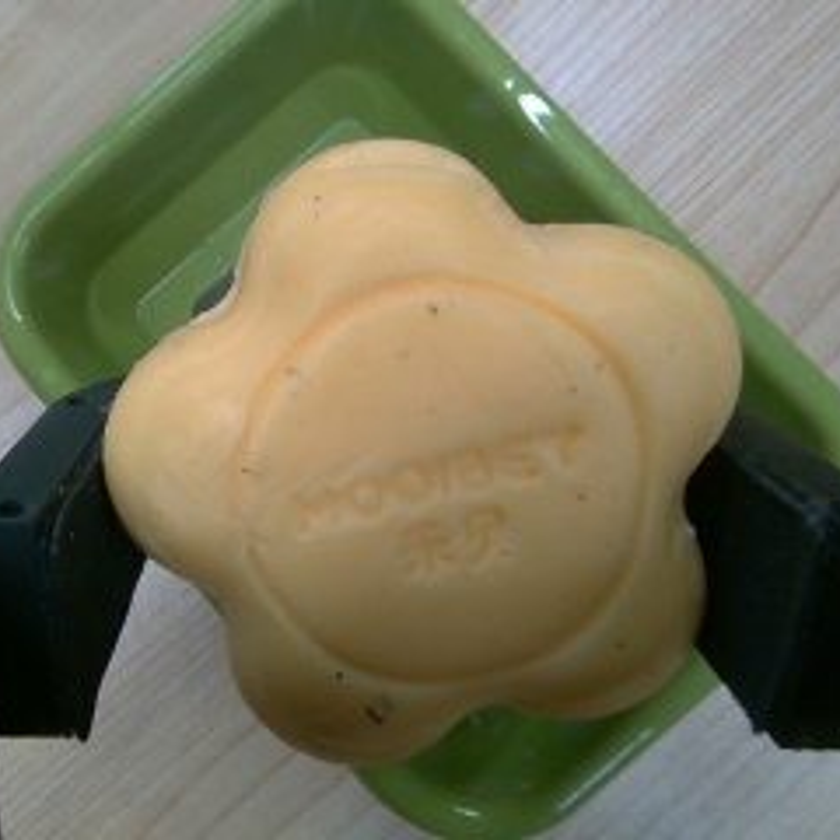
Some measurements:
Does the orange flower-shaped soap bar have a width below 8.8 cm?
Yes
Which direction in the image, down or up, should the green soap dish @ 313,75 be moved toward the orange flower-shaped soap bar?
Down
The orange flower-shaped soap bar is the goal; which way does the green soap dish @ 313,75 move relative to the camera: farther or closer?
Closer
